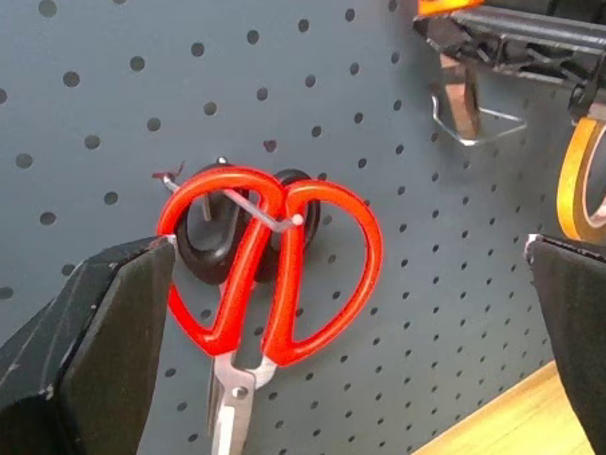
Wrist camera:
In this picture, how far from the camera is pixel column 147, row 12?
a. 213 millimeters
b. 100 millimeters
c. 47 millimeters
d. 454 millimeters
=> a.
between pixel column 50, row 356 and pixel column 570, row 291 which is further from camera
a. pixel column 50, row 356
b. pixel column 570, row 291
=> b.
How far is pixel column 387, row 315 from me, looking through this camera?
a. 227 millimeters
b. 354 millimeters
=> b.
What's the camera depth reading for pixel column 232, row 74?
a. 522 millimeters
b. 1133 millimeters
c. 240 millimeters
=> c.
Quick one: depth of pixel column 380, row 86?
a. 279 millimeters
b. 132 millimeters
=> a.
Next, the distance between pixel column 380, row 86 and pixel column 147, row 12.
a. 125 millimeters
b. 82 millimeters
c. 190 millimeters
=> a.
Camera-to-pixel column 80, row 410 range?
a. 66 millimeters
b. 45 millimeters
=> a.
